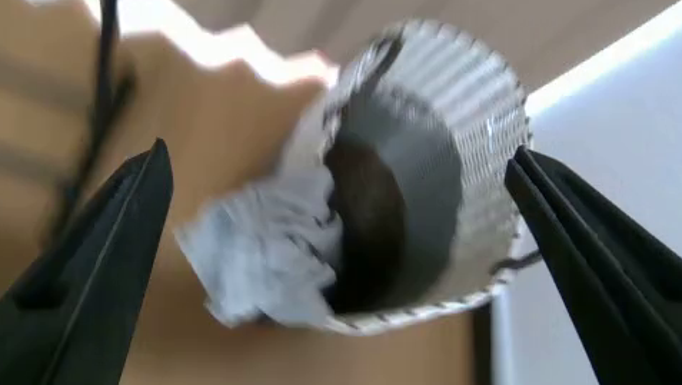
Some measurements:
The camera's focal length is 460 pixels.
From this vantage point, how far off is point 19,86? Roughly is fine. Around 70 cm.
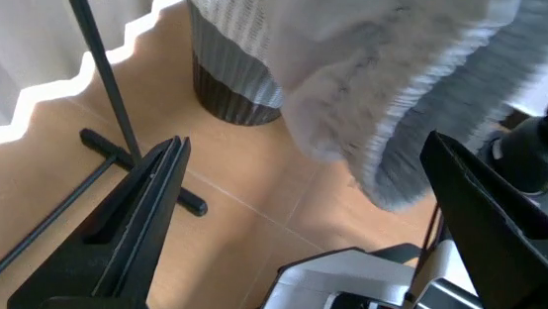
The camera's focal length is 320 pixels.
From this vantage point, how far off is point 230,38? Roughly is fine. Around 67 cm.
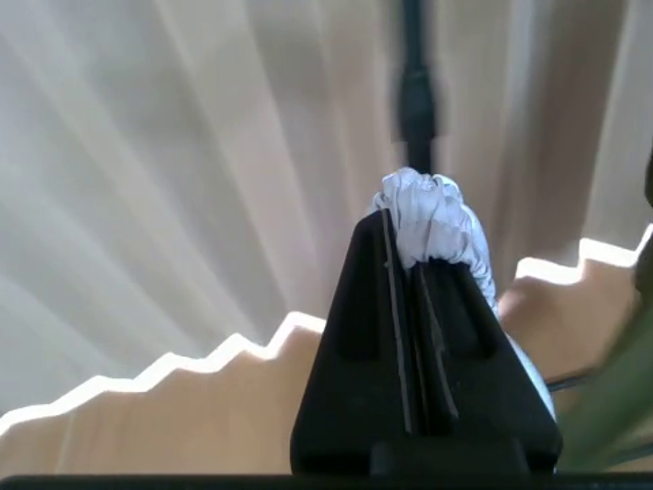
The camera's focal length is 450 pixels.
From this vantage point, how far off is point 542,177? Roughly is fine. Around 77 cm.
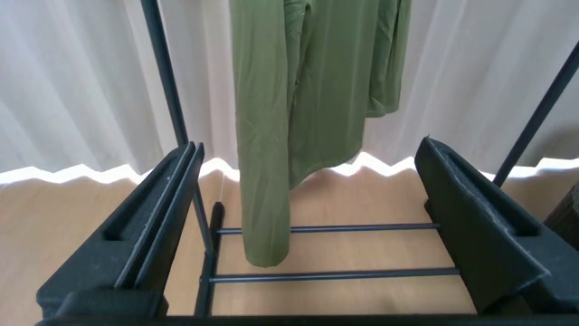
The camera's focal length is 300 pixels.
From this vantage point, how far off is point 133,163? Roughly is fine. Around 103 cm.
